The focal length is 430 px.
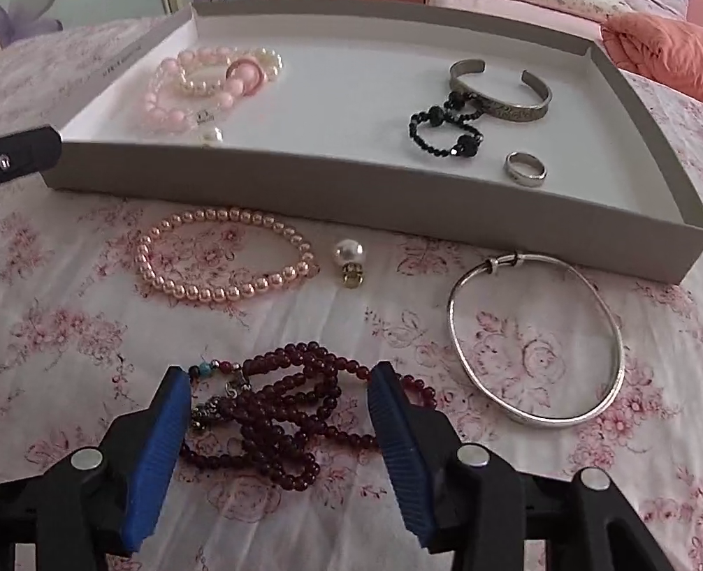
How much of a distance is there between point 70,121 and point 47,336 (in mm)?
135

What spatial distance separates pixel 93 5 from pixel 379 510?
138.7 centimetres

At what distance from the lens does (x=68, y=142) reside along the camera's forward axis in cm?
15.8

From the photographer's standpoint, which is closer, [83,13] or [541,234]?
[541,234]

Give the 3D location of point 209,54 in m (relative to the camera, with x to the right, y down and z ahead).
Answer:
(-0.090, -0.154, 0.245)

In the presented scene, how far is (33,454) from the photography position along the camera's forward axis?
4.30 inches

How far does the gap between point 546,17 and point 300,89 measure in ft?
4.78

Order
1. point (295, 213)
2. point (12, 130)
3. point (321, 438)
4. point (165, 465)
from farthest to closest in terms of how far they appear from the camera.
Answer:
point (12, 130) → point (295, 213) → point (321, 438) → point (165, 465)

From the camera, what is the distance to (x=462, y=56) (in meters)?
0.27

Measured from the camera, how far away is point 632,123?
0.20m

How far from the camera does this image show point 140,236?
0.17 m

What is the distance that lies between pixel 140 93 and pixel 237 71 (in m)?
0.08

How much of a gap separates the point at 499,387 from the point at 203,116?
0.20m

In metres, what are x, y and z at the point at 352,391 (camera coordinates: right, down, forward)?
(0.001, 0.033, 0.132)

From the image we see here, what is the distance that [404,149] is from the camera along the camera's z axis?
0.20m

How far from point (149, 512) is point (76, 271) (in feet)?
0.42

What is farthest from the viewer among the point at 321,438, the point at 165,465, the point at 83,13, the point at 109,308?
the point at 83,13

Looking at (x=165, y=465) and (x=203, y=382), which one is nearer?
(x=165, y=465)

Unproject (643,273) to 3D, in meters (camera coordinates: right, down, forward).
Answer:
(0.128, -0.003, 0.156)

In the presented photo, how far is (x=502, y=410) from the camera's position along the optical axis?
0.13 m

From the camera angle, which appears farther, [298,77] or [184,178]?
[298,77]

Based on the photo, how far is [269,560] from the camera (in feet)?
0.33

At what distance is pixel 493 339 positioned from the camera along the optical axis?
0.474 ft
